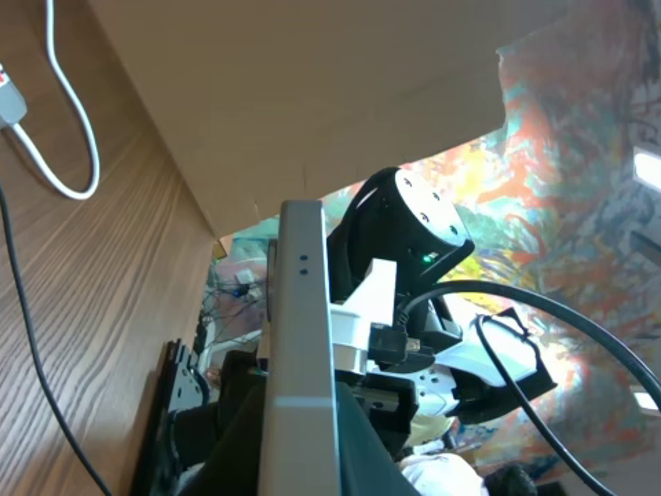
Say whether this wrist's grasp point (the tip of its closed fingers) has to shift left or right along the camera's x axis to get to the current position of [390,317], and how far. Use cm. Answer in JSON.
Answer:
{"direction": "right", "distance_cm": 3.1}

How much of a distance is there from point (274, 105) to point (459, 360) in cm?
60.7

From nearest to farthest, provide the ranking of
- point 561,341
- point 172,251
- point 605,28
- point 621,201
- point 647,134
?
point 172,251
point 605,28
point 647,134
point 621,201
point 561,341

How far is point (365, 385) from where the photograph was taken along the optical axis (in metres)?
0.23

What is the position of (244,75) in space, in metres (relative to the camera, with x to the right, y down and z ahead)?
(-0.157, -0.313, 0.798)

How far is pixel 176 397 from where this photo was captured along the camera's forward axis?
52.9cm

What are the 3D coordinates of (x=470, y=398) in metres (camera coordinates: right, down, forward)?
(0.151, 0.164, 0.495)

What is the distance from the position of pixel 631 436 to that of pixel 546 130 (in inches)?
108.40

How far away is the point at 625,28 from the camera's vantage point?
222.9cm

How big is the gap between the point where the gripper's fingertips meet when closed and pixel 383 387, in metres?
0.14

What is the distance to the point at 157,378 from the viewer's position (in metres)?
0.55

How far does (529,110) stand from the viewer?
7.704 ft

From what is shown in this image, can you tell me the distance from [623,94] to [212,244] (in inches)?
94.28

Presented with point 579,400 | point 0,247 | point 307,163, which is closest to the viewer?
point 0,247

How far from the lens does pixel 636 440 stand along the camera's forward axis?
3695mm

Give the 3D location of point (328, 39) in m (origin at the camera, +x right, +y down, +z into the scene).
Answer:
(-0.005, -0.367, 0.784)

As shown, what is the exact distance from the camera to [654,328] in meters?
3.15

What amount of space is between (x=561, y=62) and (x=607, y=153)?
606 mm

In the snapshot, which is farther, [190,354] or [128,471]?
[190,354]

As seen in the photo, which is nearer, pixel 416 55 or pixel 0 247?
pixel 0 247

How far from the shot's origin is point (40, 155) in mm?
448

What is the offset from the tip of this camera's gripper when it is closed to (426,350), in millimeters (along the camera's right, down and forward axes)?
(74, 38, 222)

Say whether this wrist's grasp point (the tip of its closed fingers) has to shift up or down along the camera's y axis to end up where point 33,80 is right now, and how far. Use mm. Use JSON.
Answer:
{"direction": "up", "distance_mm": 231}

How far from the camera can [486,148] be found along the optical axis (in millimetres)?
2413

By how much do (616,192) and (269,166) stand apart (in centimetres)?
246.9

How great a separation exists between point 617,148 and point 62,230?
9.184 feet

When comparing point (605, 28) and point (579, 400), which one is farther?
point (579, 400)
